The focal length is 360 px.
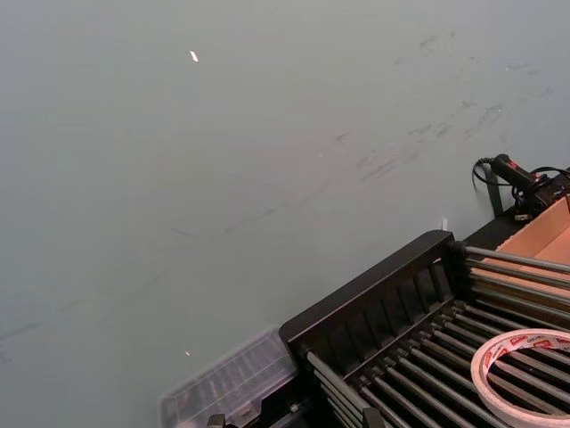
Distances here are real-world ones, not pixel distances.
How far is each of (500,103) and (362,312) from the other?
407 millimetres

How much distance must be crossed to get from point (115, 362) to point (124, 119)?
0.27 metres

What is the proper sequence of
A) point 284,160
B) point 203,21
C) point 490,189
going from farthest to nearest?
1. point 490,189
2. point 284,160
3. point 203,21

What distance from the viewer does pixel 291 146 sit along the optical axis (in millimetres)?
421

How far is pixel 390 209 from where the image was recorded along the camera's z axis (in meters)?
0.50

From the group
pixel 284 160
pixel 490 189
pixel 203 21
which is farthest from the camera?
pixel 490 189

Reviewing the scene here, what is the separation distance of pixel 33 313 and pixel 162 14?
1.083 ft

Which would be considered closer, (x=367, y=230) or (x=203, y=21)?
(x=203, y=21)

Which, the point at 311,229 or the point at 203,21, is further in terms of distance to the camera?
the point at 311,229

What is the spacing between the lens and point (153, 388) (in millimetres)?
428

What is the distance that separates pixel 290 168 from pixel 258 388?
253 millimetres

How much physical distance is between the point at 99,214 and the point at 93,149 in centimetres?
6.7

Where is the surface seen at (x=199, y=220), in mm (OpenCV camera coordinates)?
(-100, 7, 400)

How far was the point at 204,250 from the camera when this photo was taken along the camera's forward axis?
1.341ft

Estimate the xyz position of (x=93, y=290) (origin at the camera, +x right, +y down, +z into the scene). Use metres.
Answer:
(-0.211, 0.082, 0.379)

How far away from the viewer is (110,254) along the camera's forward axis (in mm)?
376

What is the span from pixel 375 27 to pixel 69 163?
1.228 feet

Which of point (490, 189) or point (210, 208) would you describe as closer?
point (210, 208)

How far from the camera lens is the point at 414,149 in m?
0.50

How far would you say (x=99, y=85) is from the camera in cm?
33.6

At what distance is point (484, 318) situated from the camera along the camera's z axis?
0.40 metres

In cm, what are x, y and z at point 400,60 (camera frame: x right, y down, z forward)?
(14.6, -20.0, 45.6)

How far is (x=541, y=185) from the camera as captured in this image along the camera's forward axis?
19.91 inches
